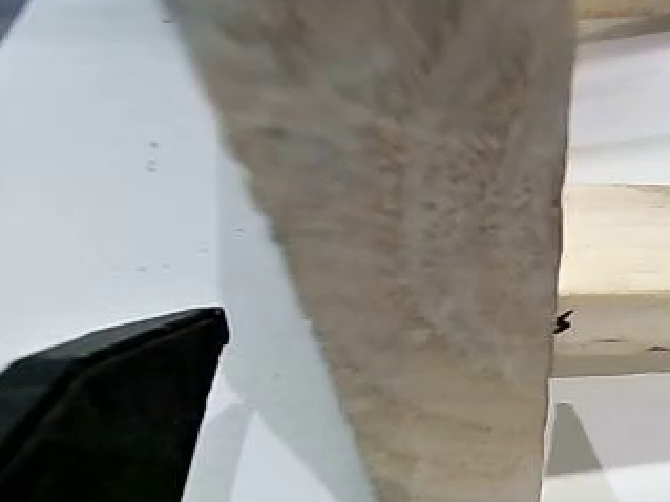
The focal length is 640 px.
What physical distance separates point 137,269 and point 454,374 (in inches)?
5.06

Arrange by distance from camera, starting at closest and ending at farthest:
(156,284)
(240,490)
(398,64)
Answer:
(398,64) → (240,490) → (156,284)

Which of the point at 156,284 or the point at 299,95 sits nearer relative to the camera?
the point at 299,95

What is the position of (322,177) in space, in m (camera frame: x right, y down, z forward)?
(-0.001, -0.007, 0.061)

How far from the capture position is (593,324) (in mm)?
124

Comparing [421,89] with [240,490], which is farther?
[240,490]

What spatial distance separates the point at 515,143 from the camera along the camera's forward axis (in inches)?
2.36

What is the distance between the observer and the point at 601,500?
4.70 inches

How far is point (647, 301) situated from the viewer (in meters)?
0.12

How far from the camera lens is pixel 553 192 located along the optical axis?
0.211 feet

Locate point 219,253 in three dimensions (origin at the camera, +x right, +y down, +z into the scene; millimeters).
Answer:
(-32, 1, 188)

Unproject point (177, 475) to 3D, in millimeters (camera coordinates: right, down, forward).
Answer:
(-21, 31, 90)

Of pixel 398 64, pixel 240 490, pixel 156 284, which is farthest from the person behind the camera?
pixel 156 284

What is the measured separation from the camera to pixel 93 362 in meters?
0.08

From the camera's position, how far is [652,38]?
0.25 m

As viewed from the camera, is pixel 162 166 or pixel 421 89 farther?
pixel 162 166

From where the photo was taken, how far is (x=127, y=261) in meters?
0.19

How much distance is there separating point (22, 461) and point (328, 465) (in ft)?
0.27

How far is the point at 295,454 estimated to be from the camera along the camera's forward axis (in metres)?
0.14

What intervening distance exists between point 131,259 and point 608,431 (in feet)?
0.44

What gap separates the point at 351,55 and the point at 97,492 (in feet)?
0.17
